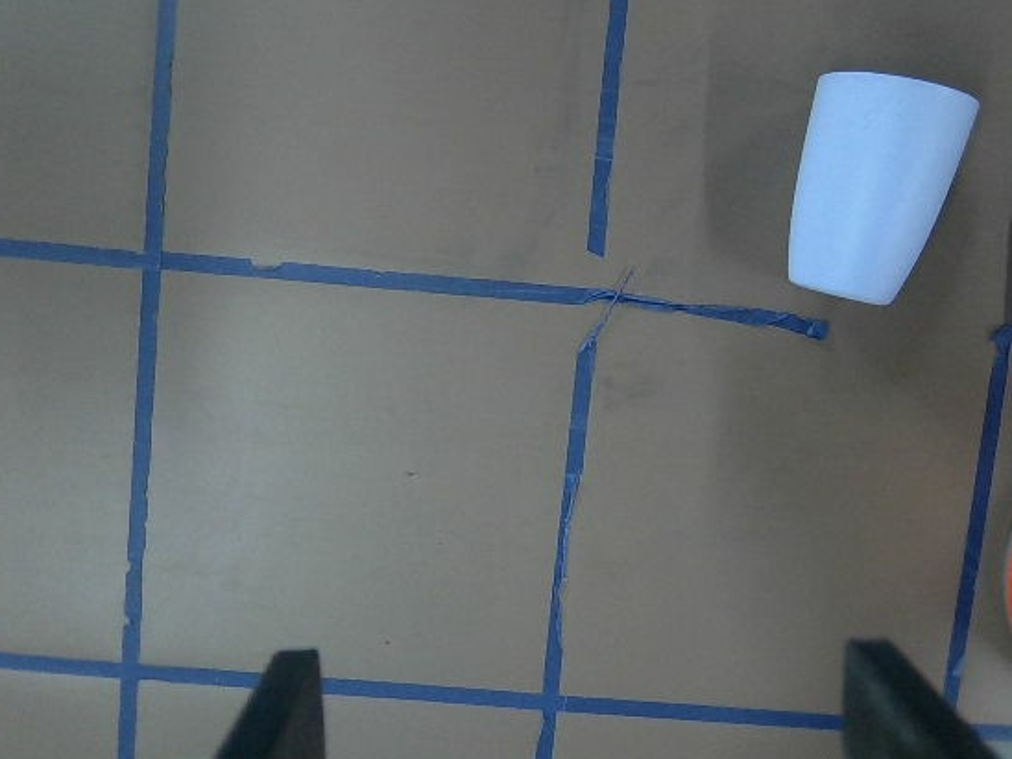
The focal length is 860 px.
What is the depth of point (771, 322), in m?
0.487
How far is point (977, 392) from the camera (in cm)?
49.3
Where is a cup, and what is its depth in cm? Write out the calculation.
Pixel: (885, 139)
Edges: (850, 299), (902, 77)
Size in the image = √((902 − 850)² + (299 − 77)²) = 228 px
True size ≈ 10.7 cm
Depth = focal length × true size ÷ size in the image = 860 × 10.7 ÷ 228 = 40.4 cm
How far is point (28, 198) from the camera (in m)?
0.470
